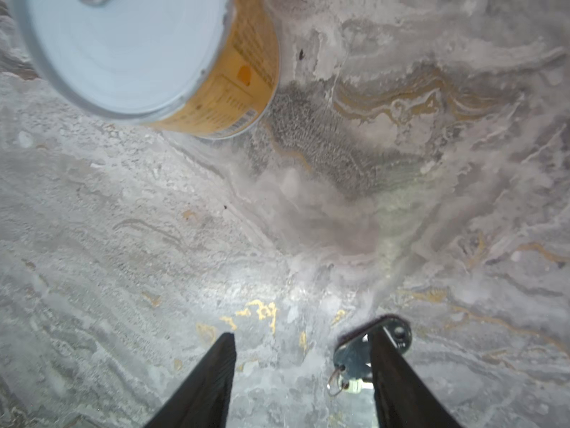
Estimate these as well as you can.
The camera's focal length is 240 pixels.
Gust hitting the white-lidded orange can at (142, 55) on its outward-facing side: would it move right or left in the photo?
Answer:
right
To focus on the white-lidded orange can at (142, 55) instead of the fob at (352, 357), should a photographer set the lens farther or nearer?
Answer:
nearer
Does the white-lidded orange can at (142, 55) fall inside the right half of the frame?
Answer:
no
